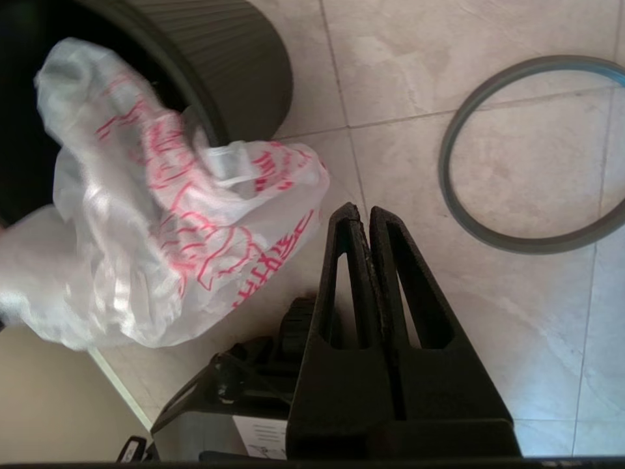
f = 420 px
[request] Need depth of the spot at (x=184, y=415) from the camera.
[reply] 21.4 in.
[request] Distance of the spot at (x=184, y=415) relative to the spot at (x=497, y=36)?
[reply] 23.1 in.
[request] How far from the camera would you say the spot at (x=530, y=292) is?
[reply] 24.0 in.
